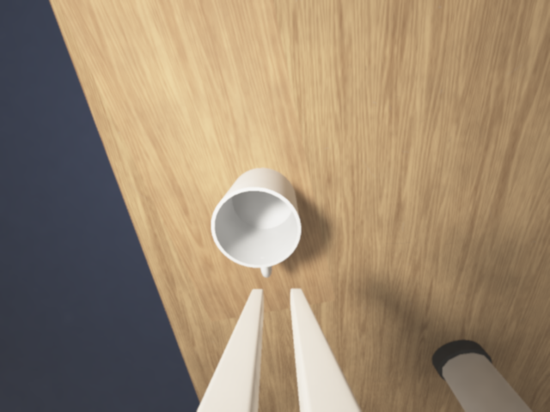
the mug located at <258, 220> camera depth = 318 mm
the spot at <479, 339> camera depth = 394 mm
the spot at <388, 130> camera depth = 274 mm
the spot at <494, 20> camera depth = 232 mm
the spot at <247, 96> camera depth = 264 mm
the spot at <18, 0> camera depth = 855 mm
